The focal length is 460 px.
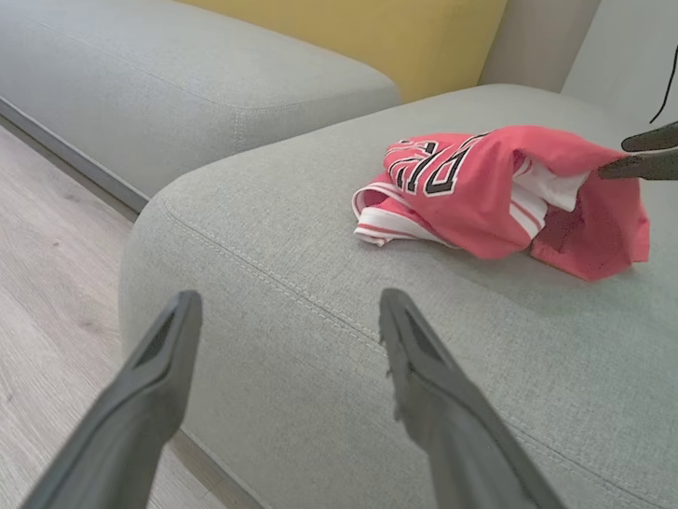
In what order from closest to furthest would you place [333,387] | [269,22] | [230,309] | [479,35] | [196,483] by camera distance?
[333,387]
[230,309]
[196,483]
[479,35]
[269,22]

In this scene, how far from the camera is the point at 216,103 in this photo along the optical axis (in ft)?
2.34

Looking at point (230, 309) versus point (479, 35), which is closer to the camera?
point (230, 309)

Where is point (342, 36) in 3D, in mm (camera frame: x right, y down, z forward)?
(7, -559, 1162)

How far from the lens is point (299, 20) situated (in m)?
1.22

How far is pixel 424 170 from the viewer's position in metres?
0.36

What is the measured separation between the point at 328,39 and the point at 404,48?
225mm

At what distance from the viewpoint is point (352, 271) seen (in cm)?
35.8

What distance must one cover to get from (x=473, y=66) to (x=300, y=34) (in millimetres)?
465

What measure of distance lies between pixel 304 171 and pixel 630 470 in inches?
13.89

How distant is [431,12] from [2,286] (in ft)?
3.35

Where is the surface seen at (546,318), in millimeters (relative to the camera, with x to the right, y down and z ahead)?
(152, 47, 349)

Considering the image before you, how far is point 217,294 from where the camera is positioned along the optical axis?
1.238 ft

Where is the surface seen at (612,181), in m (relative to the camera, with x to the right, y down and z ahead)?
(0.193, -0.052, 0.335)

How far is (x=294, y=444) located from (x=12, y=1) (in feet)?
4.19

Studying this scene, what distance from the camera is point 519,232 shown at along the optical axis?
336 mm

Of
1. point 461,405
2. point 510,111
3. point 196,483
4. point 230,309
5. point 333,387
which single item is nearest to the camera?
point 461,405

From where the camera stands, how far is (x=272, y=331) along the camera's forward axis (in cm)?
35.1

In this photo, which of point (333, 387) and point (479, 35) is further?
point (479, 35)

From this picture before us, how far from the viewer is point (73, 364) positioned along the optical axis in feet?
2.08

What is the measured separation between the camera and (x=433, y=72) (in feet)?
3.53

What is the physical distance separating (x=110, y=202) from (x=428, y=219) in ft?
2.89
